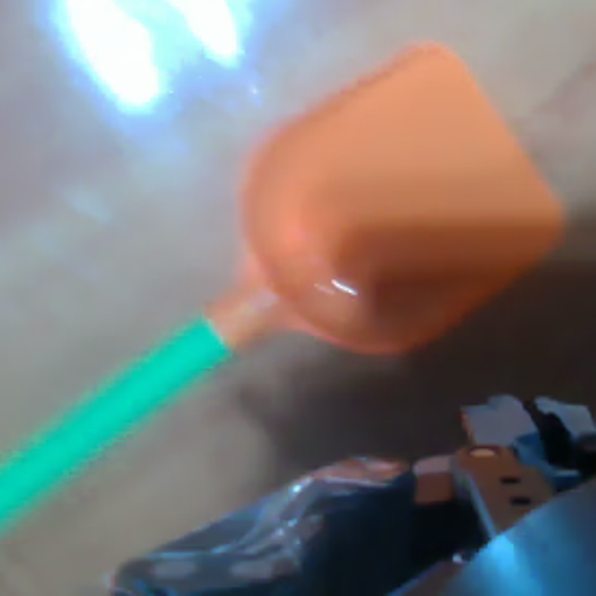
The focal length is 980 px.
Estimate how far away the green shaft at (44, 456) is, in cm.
36.3
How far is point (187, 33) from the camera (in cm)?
36.8
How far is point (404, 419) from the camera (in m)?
0.38
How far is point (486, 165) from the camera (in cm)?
37.5
